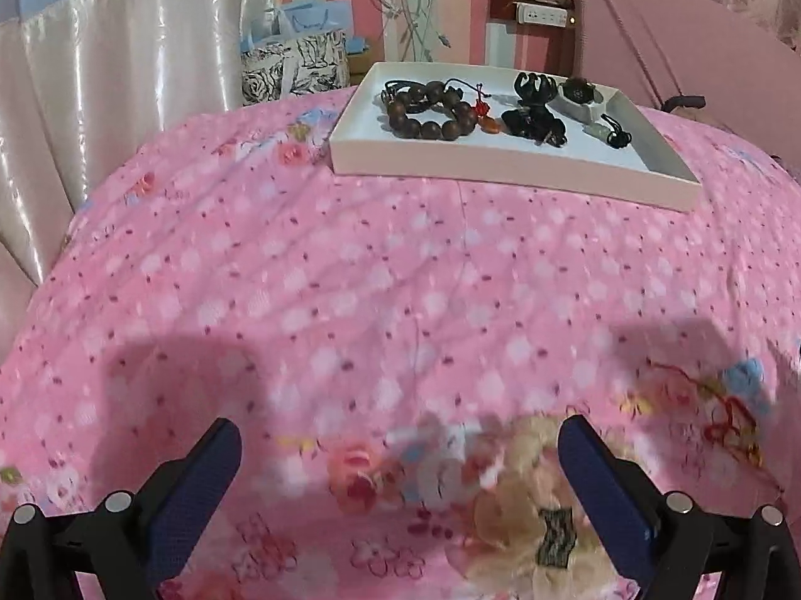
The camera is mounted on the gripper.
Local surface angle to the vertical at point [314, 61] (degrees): 18°
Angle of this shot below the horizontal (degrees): 50°
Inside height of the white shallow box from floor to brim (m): 0.032 m
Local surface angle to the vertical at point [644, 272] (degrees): 90°
